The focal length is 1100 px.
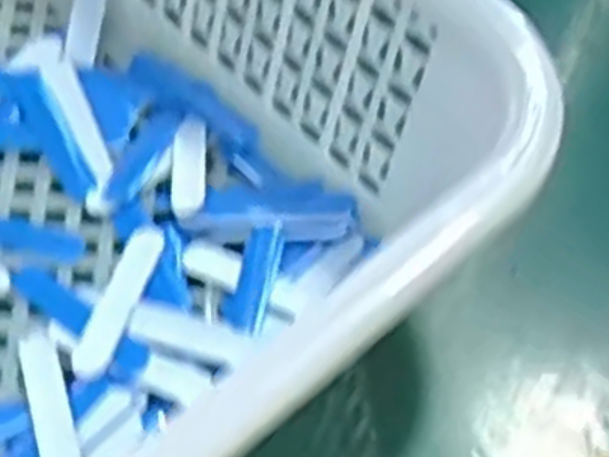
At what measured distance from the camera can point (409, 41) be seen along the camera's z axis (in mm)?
293

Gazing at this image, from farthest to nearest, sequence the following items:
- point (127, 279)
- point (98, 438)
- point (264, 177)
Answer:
point (264, 177) > point (127, 279) > point (98, 438)

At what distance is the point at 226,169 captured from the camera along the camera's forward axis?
1.140ft

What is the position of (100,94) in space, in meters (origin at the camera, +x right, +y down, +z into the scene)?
(-0.065, -0.043, 0.356)

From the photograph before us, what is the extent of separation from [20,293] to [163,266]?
4.2 cm

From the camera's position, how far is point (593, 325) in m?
0.771

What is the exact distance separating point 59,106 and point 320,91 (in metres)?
0.086

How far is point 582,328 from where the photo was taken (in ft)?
2.550

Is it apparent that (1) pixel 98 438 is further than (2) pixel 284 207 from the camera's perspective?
No

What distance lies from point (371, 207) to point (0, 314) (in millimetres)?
112

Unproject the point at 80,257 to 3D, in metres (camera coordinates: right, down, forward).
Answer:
(-0.066, 0.008, 0.323)

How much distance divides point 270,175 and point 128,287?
61 mm

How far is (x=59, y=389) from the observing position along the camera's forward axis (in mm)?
292

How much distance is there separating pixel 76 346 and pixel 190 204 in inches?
2.18

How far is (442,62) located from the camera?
0.288 metres

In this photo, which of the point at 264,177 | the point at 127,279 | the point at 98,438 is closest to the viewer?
the point at 98,438

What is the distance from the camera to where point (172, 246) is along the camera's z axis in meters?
0.324

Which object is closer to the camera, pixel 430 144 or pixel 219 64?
pixel 430 144

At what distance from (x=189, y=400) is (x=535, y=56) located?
0.411ft

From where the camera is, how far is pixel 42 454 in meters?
0.279

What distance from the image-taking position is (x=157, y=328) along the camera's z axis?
30.5cm

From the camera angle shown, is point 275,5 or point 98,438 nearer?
point 98,438

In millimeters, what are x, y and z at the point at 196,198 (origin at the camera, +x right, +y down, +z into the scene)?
(-32, -9, 328)
